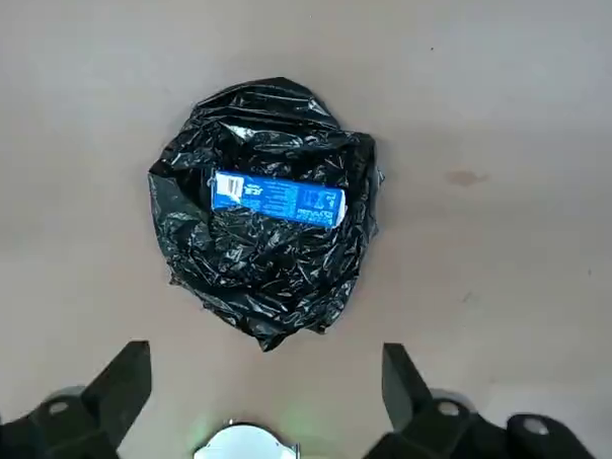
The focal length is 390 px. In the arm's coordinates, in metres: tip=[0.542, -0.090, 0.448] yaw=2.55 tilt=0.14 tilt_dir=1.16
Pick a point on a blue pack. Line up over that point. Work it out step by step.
Blue pack: pixel (279, 198)
Going straight down, the gripper lands at: (280, 182)
Error right in the picture ≈ -0.002 m
Error up in the picture ≈ -0.022 m
Picture right, in the arm's axes = (cos(yaw), sin(yaw)) = (cos(2.55), sin(2.55)) = (-0.830, 0.558)
Picture up, in the arm's axes = (-sin(yaw), cos(yaw)) = (-0.558, -0.830)
Move = error right × picture right + error up × picture up = -0.002 × (-0.830, 0.558) + (-0.022) × (-0.558, -0.830) = (0.014, 0.017) m
New position = tip + move = (0.542, -0.090) + (0.014, 0.017) = (0.556, -0.073) m
Length of the move = √(0.014² + 0.017²) = 0.022 m
Lined up already (within 0.02 m)? 0.022 ≥ 0.02, so no
